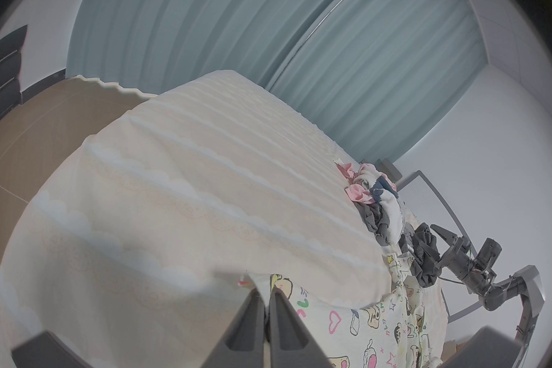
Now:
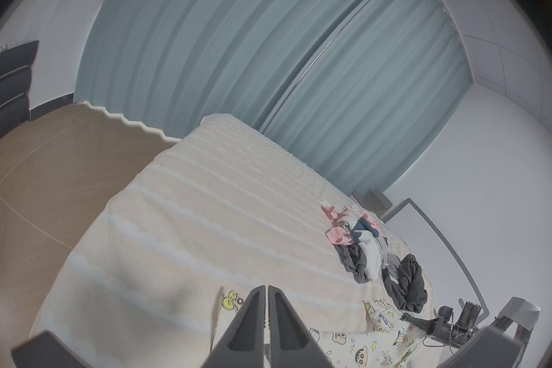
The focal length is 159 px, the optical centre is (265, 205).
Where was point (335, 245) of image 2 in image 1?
[355, 203]
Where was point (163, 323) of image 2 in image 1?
[144, 281]
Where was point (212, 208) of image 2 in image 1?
[219, 142]
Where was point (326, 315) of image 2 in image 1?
[358, 274]
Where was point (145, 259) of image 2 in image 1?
[125, 190]
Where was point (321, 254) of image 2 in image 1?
[343, 208]
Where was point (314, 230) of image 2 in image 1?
[333, 184]
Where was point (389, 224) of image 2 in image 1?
[398, 195]
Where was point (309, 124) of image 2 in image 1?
[318, 84]
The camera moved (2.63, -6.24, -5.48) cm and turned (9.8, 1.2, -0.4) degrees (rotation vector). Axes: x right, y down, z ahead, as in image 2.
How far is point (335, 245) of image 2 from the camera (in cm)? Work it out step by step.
Same point in image 1: (355, 203)
Lens distortion: too large to triangulate
Estimated depth ≈ 48.6 cm
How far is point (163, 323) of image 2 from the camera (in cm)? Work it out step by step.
Same point in image 1: (144, 281)
Lens distortion: too large to triangulate
Estimated depth ≈ 12.6 cm
